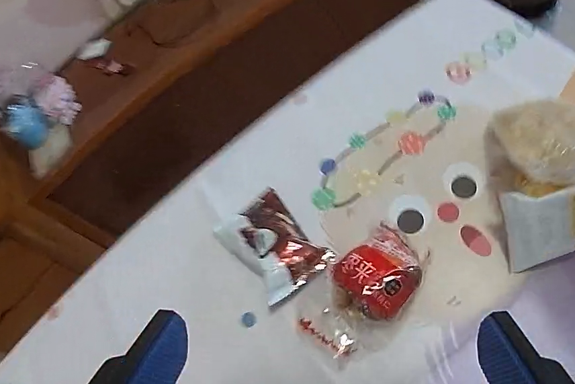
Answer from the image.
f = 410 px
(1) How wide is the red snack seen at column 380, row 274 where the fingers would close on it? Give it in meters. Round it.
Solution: The breadth of the red snack seen at column 380, row 274 is about 0.05 meters.
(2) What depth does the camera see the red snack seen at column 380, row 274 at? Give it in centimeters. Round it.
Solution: In camera coordinates, the red snack seen at column 380, row 274 has a depth of 23 centimeters.
